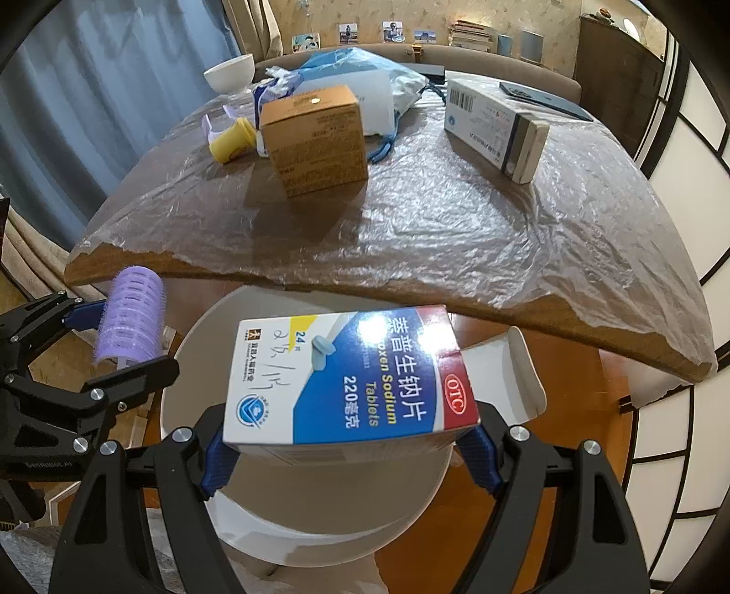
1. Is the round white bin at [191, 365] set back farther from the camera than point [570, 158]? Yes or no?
no
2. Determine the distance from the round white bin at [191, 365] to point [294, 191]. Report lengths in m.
about 0.125 m
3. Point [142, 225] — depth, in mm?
about 197 mm
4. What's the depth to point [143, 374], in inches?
about 4.1 in
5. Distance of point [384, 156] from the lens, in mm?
about 186 mm
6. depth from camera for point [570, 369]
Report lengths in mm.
about 110 mm
